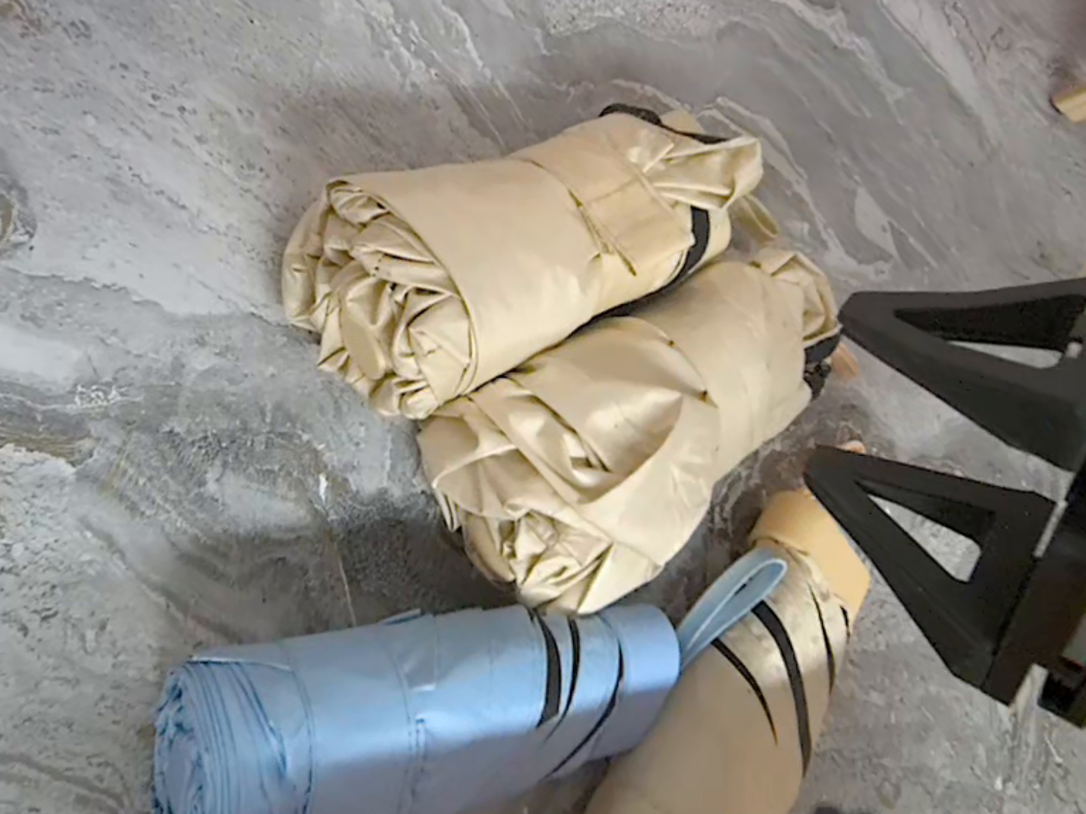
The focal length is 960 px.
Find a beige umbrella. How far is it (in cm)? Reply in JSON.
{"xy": [444, 269], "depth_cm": 25.7}
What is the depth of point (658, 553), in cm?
28.8
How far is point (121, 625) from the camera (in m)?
0.265
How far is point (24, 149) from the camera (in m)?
0.270
